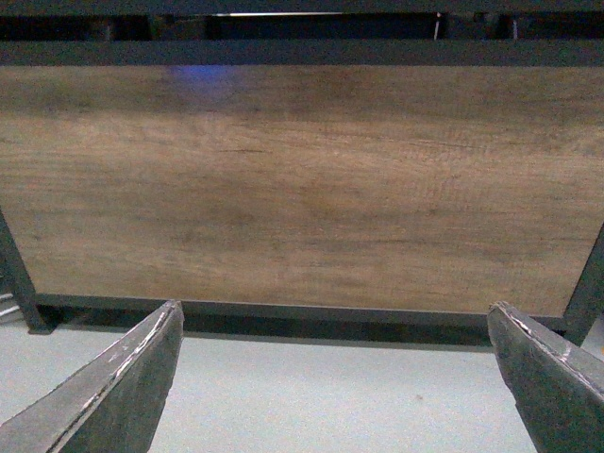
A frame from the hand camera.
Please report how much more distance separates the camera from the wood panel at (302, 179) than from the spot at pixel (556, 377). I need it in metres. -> 0.464
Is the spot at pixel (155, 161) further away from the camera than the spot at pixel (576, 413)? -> yes
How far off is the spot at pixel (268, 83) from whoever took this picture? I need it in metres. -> 0.476
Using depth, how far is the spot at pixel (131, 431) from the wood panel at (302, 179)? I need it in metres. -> 0.479
